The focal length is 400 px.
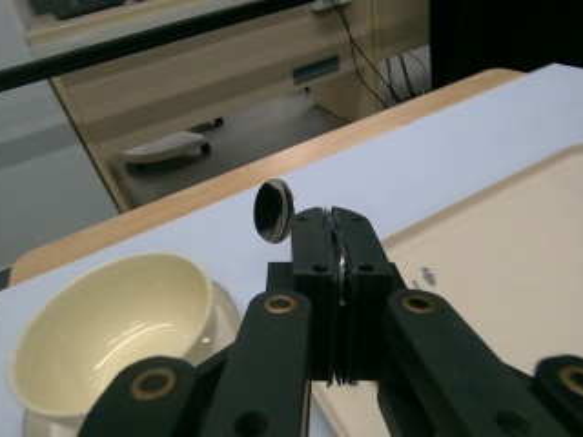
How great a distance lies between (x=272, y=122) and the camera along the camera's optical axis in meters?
2.11

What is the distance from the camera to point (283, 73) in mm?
1511

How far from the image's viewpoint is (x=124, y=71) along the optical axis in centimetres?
128.0

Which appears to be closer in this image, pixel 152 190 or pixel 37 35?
pixel 37 35

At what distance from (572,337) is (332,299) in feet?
0.81

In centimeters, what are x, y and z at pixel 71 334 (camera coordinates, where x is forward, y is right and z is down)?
(26.6, -15.0, 7.9)

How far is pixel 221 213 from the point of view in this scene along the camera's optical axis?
17.02 inches

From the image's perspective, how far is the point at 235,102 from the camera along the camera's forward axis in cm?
149.5

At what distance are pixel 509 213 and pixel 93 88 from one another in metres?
1.30

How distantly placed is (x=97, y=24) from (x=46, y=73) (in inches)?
14.79

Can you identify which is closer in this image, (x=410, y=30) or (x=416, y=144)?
(x=416, y=144)

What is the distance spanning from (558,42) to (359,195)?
1.10 metres

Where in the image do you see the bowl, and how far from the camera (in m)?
[113, 330], 0.287 m

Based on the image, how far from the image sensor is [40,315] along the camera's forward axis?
252 millimetres

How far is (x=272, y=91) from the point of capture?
1530 millimetres

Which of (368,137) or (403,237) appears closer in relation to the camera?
(403,237)

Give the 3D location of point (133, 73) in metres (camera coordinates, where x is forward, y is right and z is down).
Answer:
(1.295, -0.521, -0.479)

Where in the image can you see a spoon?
(274, 212)

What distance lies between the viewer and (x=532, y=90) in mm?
545
